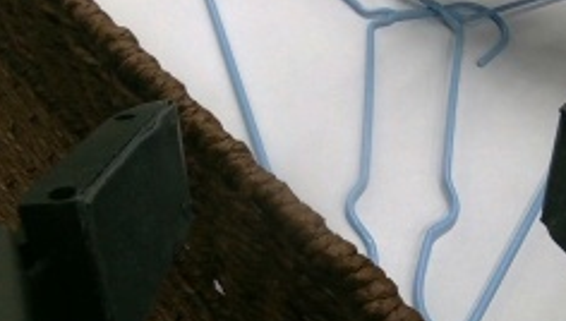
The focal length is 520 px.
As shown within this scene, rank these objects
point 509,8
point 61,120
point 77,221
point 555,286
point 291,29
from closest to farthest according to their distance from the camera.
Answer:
point 77,221 → point 555,286 → point 61,120 → point 291,29 → point 509,8

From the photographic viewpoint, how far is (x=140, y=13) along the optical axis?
1.094 feet

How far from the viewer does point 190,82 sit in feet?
1.00

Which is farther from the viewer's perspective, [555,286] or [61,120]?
[61,120]

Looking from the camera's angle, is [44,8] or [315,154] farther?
[315,154]

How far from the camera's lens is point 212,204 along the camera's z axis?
16.0 cm

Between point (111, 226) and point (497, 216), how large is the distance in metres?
0.24

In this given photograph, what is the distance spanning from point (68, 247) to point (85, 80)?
0.431 feet

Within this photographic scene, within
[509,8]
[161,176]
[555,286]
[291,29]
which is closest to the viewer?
[161,176]

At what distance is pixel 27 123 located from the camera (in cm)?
27.4

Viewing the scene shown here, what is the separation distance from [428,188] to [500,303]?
0.07m

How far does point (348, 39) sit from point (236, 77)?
82 mm

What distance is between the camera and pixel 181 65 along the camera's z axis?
31.1 cm

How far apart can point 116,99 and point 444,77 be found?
0.723 feet

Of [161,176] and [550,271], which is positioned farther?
[550,271]

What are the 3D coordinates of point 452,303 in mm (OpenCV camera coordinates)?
(81, 69, 240)

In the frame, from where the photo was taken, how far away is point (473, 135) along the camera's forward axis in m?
0.30

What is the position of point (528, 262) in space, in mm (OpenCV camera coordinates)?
(128, 53, 256)

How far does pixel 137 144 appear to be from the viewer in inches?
3.59

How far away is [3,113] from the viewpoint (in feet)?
0.91

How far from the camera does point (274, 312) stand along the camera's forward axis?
17.2 cm

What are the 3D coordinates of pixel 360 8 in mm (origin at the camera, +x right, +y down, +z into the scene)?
(54, -103, 353)

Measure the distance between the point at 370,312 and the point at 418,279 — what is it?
0.14m
